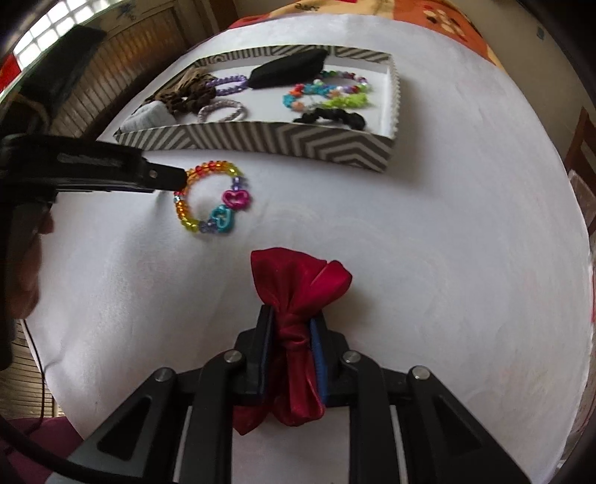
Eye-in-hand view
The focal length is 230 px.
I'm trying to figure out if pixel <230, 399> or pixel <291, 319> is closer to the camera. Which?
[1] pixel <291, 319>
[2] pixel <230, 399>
[2]
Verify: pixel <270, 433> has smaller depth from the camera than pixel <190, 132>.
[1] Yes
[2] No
[1]
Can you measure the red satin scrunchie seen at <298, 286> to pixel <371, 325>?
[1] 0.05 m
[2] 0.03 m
[1]
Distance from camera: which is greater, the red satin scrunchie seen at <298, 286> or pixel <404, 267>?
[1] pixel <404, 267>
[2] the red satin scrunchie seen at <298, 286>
[1]
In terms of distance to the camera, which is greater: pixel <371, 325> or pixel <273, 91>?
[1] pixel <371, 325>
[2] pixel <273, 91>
[2]
